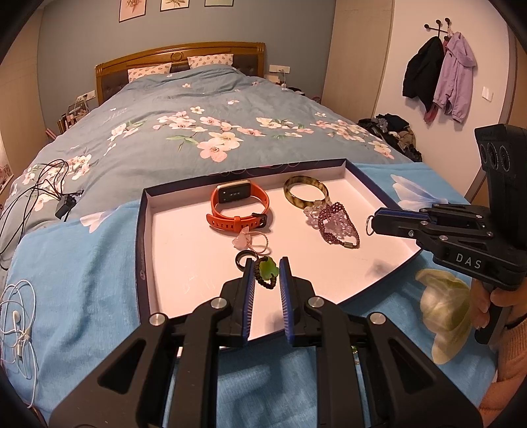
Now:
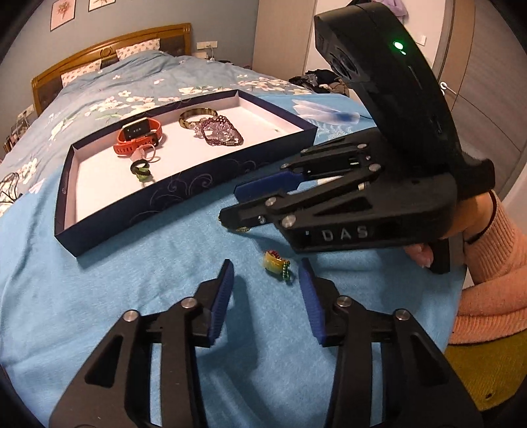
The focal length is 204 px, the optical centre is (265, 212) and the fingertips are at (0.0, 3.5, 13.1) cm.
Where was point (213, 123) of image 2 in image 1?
[329, 211]
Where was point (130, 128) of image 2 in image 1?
[227, 190]
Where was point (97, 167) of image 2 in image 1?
[181, 233]
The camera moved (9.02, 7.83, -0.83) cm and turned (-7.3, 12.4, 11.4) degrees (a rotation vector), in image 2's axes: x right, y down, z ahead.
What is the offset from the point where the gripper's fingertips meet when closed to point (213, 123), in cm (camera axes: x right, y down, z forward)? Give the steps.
Same point in image 1: (329, 211)
Lens distortion: too large to triangulate
Depth by eye ≈ 24.0 cm
Right of the camera ≈ -6.8 cm
Down from the camera ≈ -11.5 cm
From the fingertips = (right, down, depth) - fingertips = (-6.8, -11.5, 24.0) - (0.0, 3.5, 13.1) = (-6.8, -15.0, 10.9) cm
Would the fingertips close on that exact spot? no
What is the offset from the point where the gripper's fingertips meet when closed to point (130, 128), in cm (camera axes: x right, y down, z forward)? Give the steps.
Same point in image 1: (227, 190)
Lens distortion: too large to triangulate
Depth by eye ≈ 22.0 cm
Right of the camera ≈ -18.9 cm
Down from the camera ≈ -11.8 cm
From the fingertips = (right, down, depth) - fingertips = (-18.9, -11.8, 22.0) - (0.0, 3.5, 13.1) = (-18.9, -15.3, 8.9) cm
Would the fingertips close on that exact spot? no
